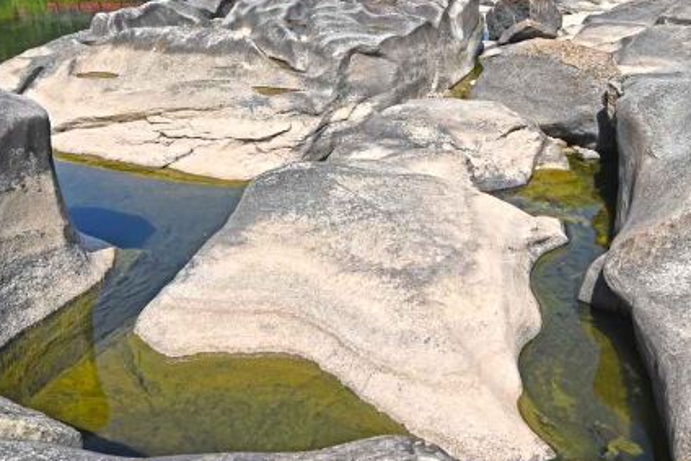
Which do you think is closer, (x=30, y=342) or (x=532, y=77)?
(x=30, y=342)

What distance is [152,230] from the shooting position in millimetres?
7507

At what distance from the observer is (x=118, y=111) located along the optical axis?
31.8 feet

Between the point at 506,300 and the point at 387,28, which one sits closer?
the point at 506,300

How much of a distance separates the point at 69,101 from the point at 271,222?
18.2ft

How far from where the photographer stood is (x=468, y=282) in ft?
17.6

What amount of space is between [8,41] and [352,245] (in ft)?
49.9

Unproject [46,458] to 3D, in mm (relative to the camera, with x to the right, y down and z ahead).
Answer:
(-1108, 836, 2953)

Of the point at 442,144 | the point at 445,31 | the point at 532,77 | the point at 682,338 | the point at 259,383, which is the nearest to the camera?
the point at 682,338

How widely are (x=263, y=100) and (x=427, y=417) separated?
589 cm

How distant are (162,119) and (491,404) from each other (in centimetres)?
646

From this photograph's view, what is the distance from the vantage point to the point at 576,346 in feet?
17.5

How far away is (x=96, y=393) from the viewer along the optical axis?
5.30 meters

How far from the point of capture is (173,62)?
9958 millimetres

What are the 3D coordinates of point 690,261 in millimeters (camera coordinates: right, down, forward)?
(2375, 209, 4696)

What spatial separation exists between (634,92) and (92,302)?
5.28 m

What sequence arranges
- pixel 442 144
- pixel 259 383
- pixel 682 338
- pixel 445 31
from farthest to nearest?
pixel 445 31 → pixel 442 144 → pixel 259 383 → pixel 682 338

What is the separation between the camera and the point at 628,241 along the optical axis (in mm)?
5020

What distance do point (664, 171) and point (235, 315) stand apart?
11.4 feet

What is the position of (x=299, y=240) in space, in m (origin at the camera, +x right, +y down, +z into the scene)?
(-0.34, 0.05, 5.75)

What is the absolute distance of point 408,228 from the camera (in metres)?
5.77

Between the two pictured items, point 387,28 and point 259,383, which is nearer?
point 259,383

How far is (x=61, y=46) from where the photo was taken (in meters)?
11.9
